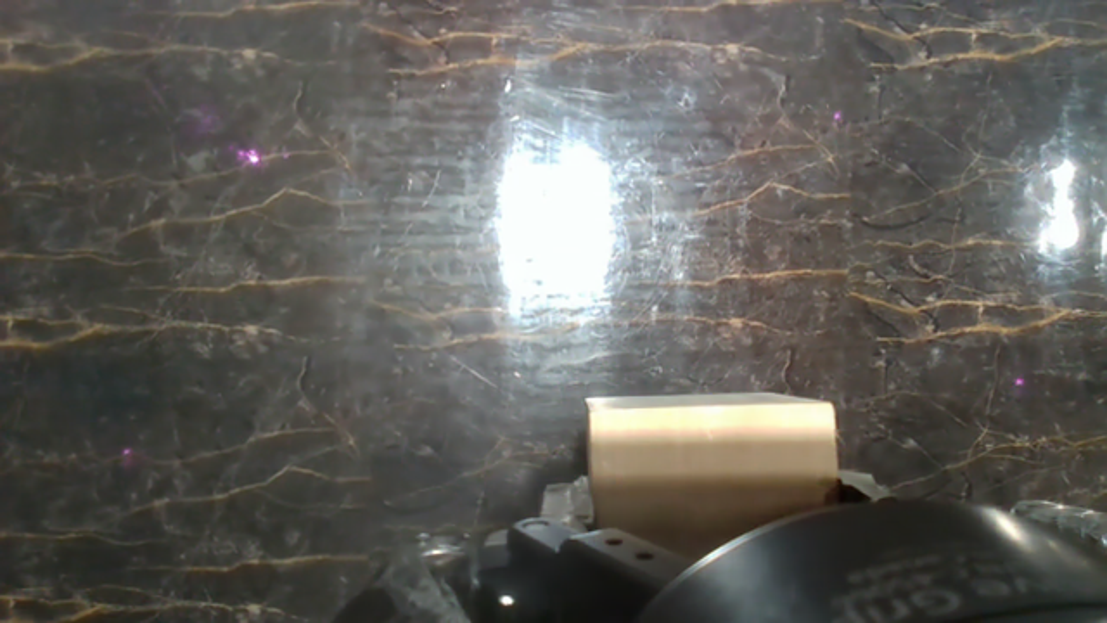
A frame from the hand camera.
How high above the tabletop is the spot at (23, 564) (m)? 0.000
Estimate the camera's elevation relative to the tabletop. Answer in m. 0.420
